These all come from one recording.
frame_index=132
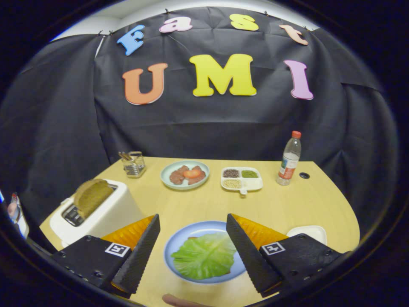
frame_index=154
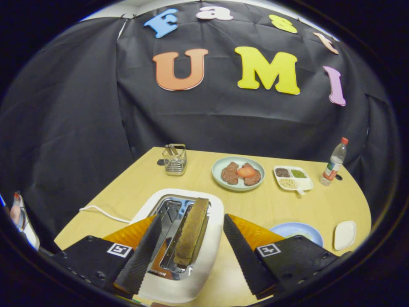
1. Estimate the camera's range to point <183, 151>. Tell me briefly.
Roughly 51.5 cm.
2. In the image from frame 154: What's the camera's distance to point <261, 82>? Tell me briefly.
Depth: 57.9 cm.
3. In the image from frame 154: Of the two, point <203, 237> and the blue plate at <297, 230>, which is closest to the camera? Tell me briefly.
Point <203, 237>, by the look of it.
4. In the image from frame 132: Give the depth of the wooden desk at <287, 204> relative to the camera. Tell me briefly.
I'd say 36.3 cm.
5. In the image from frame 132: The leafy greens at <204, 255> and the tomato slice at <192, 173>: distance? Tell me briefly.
It's about 36.9 cm.
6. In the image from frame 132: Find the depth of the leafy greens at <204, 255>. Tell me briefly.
Depth: 21.2 cm.
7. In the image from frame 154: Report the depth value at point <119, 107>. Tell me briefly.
I'd say 69.5 cm.
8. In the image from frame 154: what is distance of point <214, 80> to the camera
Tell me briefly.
The depth is 61.6 cm.
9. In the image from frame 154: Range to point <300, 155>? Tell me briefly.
It's about 70.2 cm away.
